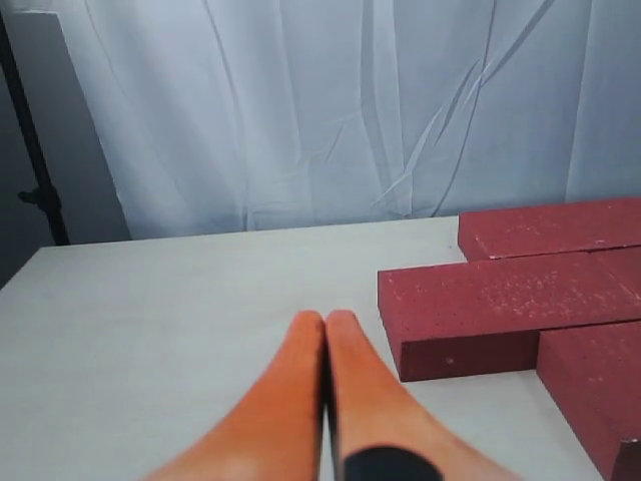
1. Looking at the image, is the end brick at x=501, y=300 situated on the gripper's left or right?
Right.
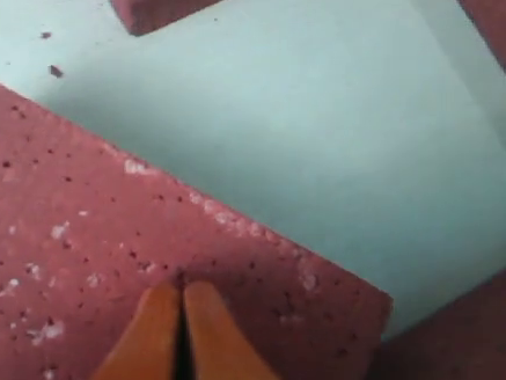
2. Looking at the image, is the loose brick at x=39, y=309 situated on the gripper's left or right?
Left.
